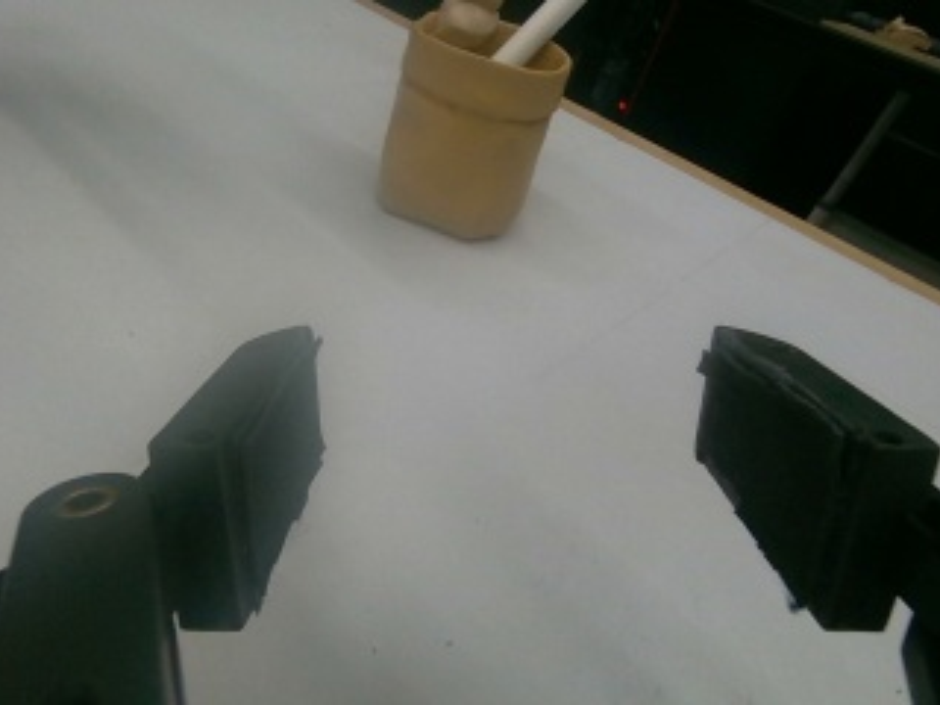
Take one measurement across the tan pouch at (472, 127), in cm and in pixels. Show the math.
True size ≈ 6.1 cm
Endpoints: (397, 102), (539, 149)
Size in the image = √((539 - 397)² + (149 - 102)²) = 150 px
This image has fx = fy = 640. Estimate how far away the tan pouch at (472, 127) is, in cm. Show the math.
Depth = focal length × true size / size in the image = 640 × 6.1 / 150 = 26.0 cm
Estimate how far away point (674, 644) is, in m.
0.154
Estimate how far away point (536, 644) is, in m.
0.145
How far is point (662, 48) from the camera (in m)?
1.779
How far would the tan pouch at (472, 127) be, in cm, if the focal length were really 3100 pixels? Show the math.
Depth = focal length × true size / size in the image = 3100 × 6.1 / 150 = 126.1 cm
